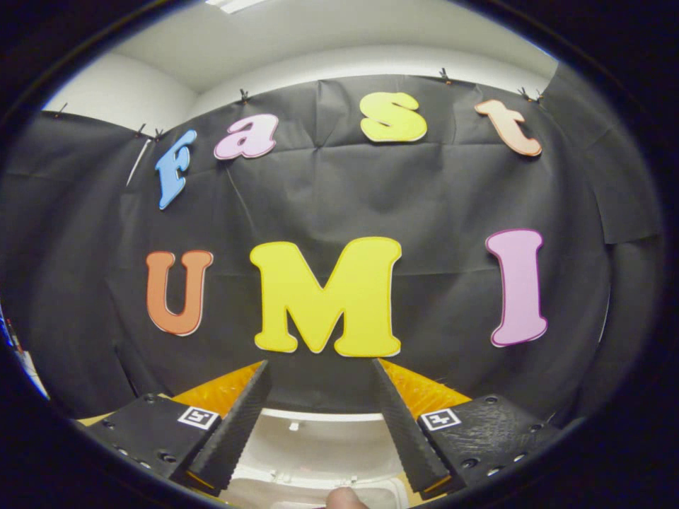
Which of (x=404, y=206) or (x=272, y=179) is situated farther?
(x=272, y=179)

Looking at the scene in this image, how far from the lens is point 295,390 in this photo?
1.542 feet

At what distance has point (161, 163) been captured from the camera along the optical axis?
2.178ft

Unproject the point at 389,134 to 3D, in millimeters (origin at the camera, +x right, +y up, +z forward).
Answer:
(139, 369, 523)

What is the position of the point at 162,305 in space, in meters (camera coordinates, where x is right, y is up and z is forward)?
(-0.575, -0.185, 0.551)

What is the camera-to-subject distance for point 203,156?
620 millimetres

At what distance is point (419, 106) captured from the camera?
0.52 metres

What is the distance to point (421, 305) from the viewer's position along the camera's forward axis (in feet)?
1.48

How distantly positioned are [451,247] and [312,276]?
320mm

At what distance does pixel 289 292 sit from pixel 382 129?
544mm

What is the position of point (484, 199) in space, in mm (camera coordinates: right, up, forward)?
(355, 154, 453)

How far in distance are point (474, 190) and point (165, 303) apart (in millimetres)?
961

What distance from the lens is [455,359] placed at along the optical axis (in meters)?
0.41

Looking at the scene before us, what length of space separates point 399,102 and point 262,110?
1.536ft

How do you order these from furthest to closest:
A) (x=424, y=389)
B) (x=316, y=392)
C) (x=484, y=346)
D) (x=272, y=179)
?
(x=272, y=179), (x=316, y=392), (x=484, y=346), (x=424, y=389)

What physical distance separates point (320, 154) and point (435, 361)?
64.1 cm

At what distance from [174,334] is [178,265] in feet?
0.84

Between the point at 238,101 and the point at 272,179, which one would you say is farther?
the point at 238,101

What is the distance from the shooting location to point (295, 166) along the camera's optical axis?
0.55 metres

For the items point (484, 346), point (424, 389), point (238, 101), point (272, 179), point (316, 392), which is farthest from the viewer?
point (238, 101)

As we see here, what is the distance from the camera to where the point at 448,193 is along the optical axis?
47.8cm

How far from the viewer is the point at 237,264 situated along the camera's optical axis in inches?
20.99

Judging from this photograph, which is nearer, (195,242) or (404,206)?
(404,206)
